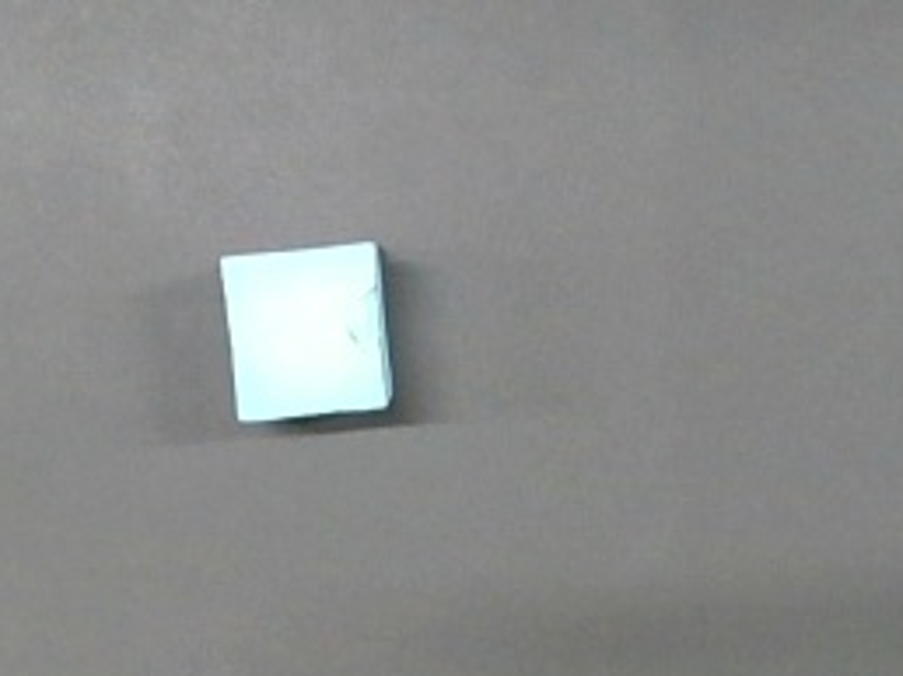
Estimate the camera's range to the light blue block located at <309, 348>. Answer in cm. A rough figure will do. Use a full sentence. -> The range from the camera to the light blue block located at <309, 348> is 51 centimetres.
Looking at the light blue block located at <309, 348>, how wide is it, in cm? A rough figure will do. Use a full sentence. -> The span of the light blue block located at <309, 348> from edge to edge is 6 centimetres.
